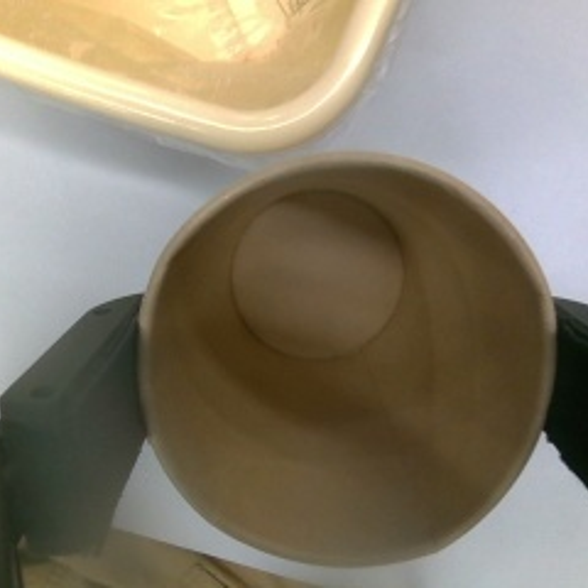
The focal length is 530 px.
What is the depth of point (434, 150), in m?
0.263
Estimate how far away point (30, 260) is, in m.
0.271
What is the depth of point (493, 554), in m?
0.336
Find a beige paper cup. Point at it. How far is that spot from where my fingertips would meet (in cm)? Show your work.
Where the fingertips would meet: pixel (335, 324), depth ≈ 11.2 cm
Beige paper cup: pixel (346, 319), depth ≈ 16.4 cm
Forward = object depth - fingertip depth = 16.4 - 11.2 = 5.2 cm
Right of the fingertips ≈ 0.8 cm
Down from the fingertips ≈ 0.2 cm
Distance = √(forward² + right² + down²) = √(5.2² + 0.8² + 0.2²) = 5.3 cm
